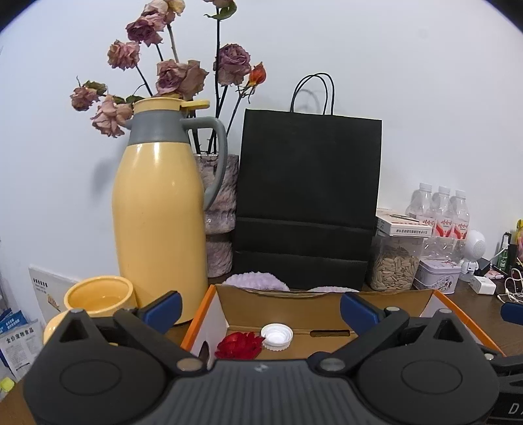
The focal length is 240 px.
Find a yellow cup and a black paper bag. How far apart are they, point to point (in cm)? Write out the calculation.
Yellow cup: at (101, 296), depth ≈ 26.8 cm
Black paper bag: at (307, 196), depth ≈ 41.6 cm
Gap in the image plane ≈ 33.1 cm
Depth gap = 41.6 - 26.8 = 14.8 cm
Straight-line distance = √(gap in the image plane² + depth gap²) = √(33.1² + 14.8²) = 36.3 cm
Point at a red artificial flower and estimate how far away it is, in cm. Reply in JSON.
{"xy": [239, 345], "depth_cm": 22.6}
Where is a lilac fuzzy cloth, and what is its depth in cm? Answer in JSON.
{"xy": [257, 280], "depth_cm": 32.3}
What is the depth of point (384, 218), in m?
0.395
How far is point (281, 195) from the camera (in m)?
0.422
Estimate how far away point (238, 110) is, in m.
0.480
